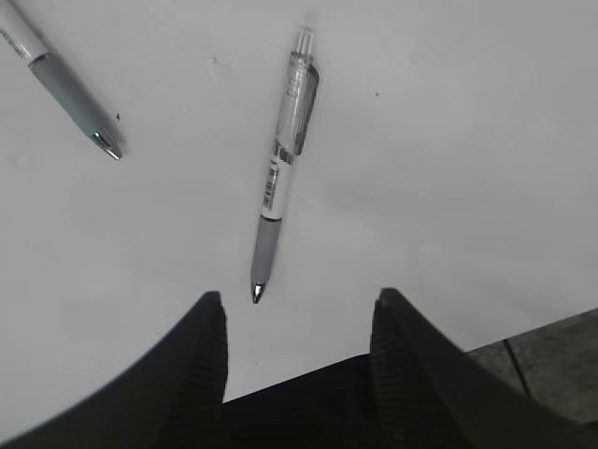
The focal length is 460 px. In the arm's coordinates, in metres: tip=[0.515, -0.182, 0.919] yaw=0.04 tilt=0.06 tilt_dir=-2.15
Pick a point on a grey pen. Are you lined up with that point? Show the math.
Grey pen: pixel (302, 75)
Going straight down, the gripper lands at: (300, 146)
Gap right in the picture ≈ 0.001 m
Gap up in the picture ≈ 0.035 m
Picture right, in the arm's axes = (cos(yaw), sin(yaw)) = (cos(0.04), sin(0.04)) = (0.999, 0.040)
Picture up, in the arm's axes = (-sin(yaw), cos(yaw)) = (-0.040, 0.999)
Move = gap right × picture right + gap up × picture up = 0.001 × (0.999, 0.040) + 0.035 × (-0.040, 0.999) = (0.000, 0.035) m
Target = tip + move = (0.515, -0.182) + (0.000, 0.035) = (0.515, -0.147) m
Distance to move = √(0.000² + 0.035²) = 0.035 m
Lined up (within 0.02 m)? 0.035 ≥ 0.02, so no
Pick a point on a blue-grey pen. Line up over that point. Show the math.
Blue-grey pen: pixel (47, 65)
Going straight down, the gripper lands at: (300, 146)
Gap right in the picture ≈ -0.116 m
Gap up in the picture ≈ 0.038 m
Picture right, in the arm's axes = (cos(yaw), sin(yaw)) = (cos(0.04), sin(0.04)) = (0.999, 0.040)
Picture up, in the arm's axes = (-sin(yaw), cos(yaw)) = (-0.040, 0.999)
Move = gap right × picture right + gap up × picture up = -0.116 × (0.999, 0.040) + 0.038 × (-0.040, 0.999) = (-0.117, 0.033) m
Target = tip + move = (0.515, -0.182) + (-0.117, 0.033) = (0.398, -0.149) m
Distance to move = √((-0.117)² + 0.033²) = 0.122 m
Lined up before moving (within 0.02 m)? 0.122 ≥ 0.02, so no
